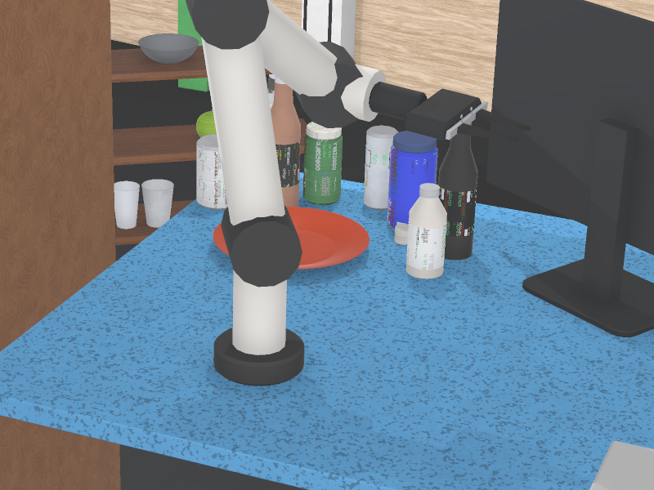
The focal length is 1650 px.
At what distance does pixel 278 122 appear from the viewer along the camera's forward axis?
8.836 ft

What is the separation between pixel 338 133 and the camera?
2730 millimetres

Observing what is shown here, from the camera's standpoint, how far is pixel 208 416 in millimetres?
2111

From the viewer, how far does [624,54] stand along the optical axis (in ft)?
7.635

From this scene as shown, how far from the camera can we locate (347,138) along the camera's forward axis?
216.87 inches

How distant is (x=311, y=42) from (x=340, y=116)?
0.131 m

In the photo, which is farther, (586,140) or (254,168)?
(586,140)

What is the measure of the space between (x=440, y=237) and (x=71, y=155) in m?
0.757

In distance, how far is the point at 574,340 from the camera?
2343mm

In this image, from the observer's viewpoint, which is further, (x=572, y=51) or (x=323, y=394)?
(x=572, y=51)

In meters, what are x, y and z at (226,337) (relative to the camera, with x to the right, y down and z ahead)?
(-0.136, 0.126, 2.239)

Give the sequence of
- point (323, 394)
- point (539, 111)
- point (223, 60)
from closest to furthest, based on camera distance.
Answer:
point (223, 60), point (323, 394), point (539, 111)

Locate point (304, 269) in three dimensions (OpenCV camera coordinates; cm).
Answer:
(-3.4, 3.8, 253.2)

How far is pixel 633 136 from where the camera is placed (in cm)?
233.4

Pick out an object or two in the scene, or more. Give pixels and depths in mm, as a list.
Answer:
- cylinder (401, 233): 2625 mm
- jar (322, 164): 2735 mm

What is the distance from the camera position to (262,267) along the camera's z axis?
2127mm

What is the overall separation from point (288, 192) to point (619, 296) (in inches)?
23.66

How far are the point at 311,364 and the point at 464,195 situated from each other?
443 millimetres
